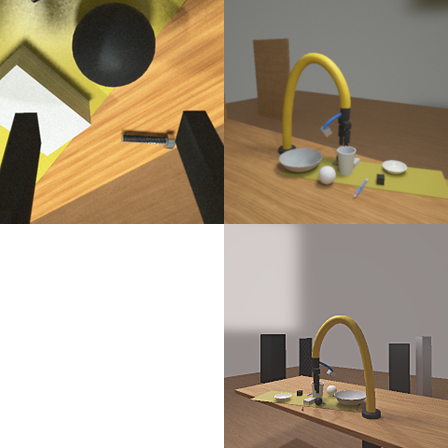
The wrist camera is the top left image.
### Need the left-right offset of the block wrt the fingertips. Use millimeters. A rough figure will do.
37mm to the left.

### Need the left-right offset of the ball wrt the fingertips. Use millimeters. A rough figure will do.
4mm to the right.

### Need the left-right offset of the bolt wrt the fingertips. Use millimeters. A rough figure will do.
51mm to the right.

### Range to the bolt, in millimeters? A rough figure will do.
About 215mm.

